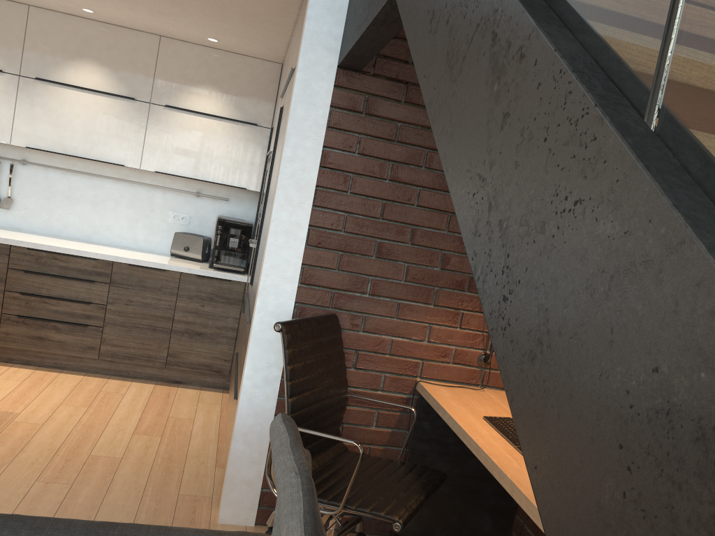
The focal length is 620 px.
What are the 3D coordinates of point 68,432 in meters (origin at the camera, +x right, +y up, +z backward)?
(-1.54, -0.88, -3.30)

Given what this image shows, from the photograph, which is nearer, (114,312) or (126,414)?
(126,414)

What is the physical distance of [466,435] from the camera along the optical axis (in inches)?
85.0

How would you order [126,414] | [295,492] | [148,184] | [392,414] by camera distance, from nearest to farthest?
[295,492] → [392,414] → [126,414] → [148,184]

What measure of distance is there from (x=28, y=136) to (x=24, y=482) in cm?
254

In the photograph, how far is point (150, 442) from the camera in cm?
337

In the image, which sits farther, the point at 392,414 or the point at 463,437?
the point at 392,414

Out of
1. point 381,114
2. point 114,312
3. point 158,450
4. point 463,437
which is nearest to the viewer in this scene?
point 463,437

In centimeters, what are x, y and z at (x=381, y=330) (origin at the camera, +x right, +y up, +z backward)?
(11, -27, -271)

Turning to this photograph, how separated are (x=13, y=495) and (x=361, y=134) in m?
2.11

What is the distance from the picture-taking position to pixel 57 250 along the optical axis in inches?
162

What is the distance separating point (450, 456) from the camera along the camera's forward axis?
2.82m

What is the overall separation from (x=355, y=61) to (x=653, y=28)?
1.95m

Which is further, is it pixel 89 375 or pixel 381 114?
pixel 89 375

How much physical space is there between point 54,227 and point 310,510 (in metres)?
4.41

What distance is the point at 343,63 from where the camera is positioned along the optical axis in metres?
2.48

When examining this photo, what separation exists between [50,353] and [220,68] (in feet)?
7.61

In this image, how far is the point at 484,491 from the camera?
287 cm

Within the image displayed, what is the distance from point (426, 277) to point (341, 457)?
846 millimetres

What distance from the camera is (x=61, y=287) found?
4.16m

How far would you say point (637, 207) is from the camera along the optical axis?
470 mm

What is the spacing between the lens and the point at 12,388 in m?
3.77

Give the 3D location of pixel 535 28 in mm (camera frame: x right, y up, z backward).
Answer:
(202, 273, -706)
